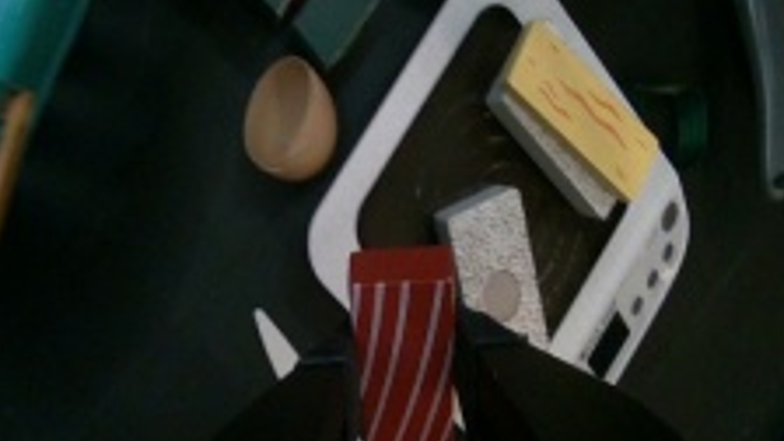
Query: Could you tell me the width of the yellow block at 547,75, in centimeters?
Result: 3.0 cm.
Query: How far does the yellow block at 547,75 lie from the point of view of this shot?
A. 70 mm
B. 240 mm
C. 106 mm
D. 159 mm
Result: B
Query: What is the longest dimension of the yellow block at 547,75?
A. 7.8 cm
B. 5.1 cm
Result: A
